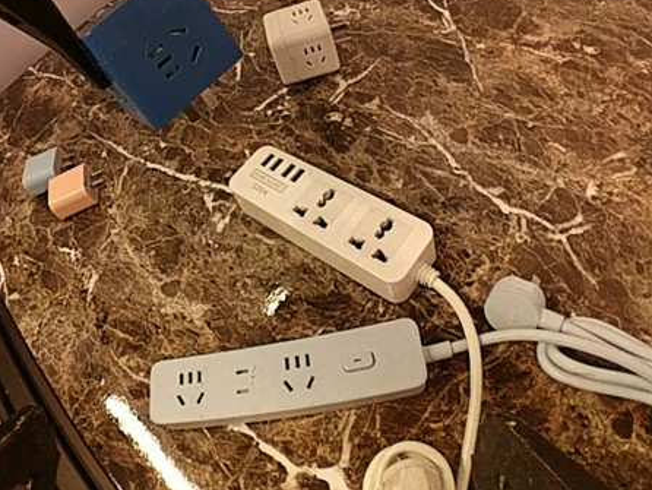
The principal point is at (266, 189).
1. Position of the adapter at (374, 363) w.r.t. the fingertips, camera axes x right, y up, z forward, in centimeters.
(6.3, -4.8, 17.9)
2. Locate the blue cube socket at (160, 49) relative to the gripper fingertips. Express the answer as x, y, z in centimeters on the camera axes x right, y up, z forward.
(-5.0, 11.8, 13.2)
